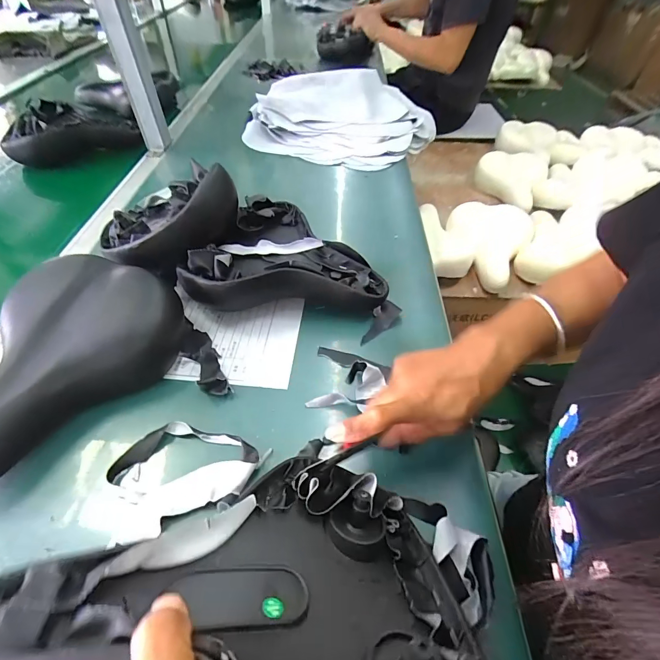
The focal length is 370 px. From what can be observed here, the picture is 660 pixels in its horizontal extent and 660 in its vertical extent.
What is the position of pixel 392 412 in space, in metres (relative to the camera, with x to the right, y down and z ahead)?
(0.044, 0.058, 0.256)

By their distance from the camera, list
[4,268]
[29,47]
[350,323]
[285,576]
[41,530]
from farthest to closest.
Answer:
1. [29,47]
2. [4,268]
3. [350,323]
4. [41,530]
5. [285,576]

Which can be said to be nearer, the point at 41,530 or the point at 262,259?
the point at 41,530

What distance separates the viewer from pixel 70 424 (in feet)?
1.115

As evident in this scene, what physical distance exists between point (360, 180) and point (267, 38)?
62.76 inches

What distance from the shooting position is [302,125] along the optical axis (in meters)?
0.793

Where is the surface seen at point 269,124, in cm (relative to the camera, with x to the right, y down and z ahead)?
(-13.5, -45.7, 81.4)

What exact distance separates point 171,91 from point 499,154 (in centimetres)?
93.8

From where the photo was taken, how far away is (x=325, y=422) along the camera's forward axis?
0.361 meters

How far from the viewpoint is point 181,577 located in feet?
0.638

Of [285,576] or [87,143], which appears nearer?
[285,576]

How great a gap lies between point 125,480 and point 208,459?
2.73 inches

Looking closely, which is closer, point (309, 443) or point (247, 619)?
point (247, 619)

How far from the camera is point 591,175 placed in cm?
106.1

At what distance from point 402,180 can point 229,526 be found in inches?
27.72

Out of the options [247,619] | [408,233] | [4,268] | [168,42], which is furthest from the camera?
[168,42]

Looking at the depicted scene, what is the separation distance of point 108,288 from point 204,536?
0.292 metres

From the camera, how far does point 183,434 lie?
1.123ft

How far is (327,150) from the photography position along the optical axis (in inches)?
29.98

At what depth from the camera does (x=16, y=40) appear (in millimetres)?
1242

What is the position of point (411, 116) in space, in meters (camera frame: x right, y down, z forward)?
(0.188, -0.491, 0.841)

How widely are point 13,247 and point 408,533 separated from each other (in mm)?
1284

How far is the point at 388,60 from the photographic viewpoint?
1.456m
